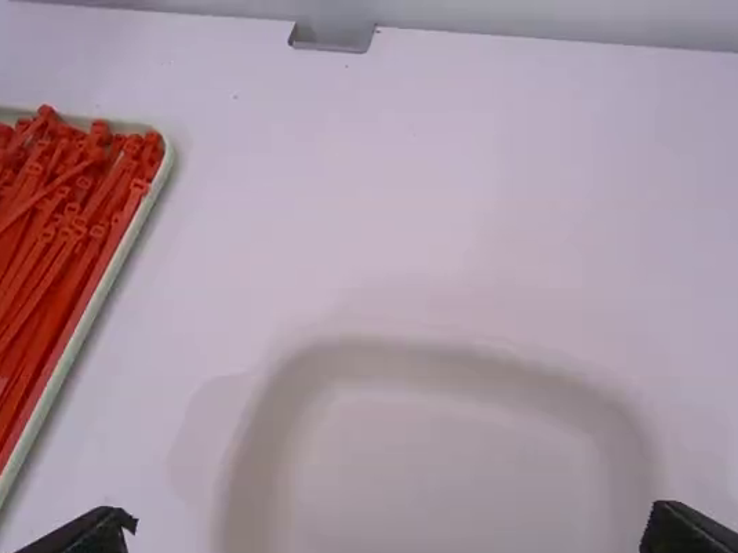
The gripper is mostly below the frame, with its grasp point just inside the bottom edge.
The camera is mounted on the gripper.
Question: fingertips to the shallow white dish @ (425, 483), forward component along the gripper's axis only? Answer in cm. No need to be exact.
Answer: Approx. 14 centimetres

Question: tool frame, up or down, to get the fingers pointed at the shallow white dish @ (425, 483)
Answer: Down

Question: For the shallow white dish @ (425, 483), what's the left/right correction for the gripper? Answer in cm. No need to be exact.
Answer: Right 2 centimetres

